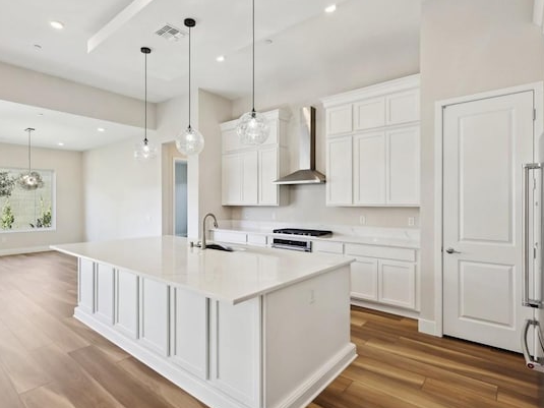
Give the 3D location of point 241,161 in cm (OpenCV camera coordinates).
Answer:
(-54, -74, 536)

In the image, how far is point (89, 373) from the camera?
228cm

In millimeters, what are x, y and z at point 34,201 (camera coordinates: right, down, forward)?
(-6348, -54, 7854)

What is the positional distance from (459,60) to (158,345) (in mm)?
3676

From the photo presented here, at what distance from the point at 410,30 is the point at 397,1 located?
0.64 meters

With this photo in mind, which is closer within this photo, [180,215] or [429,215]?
[429,215]

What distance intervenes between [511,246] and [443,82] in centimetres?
162

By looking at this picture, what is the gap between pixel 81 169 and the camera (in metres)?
8.61

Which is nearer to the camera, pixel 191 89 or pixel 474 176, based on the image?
pixel 474 176

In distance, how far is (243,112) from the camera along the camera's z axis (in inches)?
224

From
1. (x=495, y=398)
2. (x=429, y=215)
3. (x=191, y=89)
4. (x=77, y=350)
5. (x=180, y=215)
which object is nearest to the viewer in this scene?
(x=495, y=398)

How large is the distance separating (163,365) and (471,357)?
2523mm

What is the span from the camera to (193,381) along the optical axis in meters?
2.09

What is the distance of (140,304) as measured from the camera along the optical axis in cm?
258

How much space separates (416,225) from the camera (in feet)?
13.0

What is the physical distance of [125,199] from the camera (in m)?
7.09

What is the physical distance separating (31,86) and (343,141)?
4.66 m

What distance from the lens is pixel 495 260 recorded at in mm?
2834

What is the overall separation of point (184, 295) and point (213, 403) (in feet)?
2.33

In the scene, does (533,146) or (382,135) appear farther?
(382,135)

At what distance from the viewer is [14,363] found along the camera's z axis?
93.7 inches

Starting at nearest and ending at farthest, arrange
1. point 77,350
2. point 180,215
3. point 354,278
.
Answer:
point 77,350 → point 354,278 → point 180,215

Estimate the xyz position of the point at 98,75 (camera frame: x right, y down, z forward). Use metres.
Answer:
(-2.75, -2.02, 4.73)
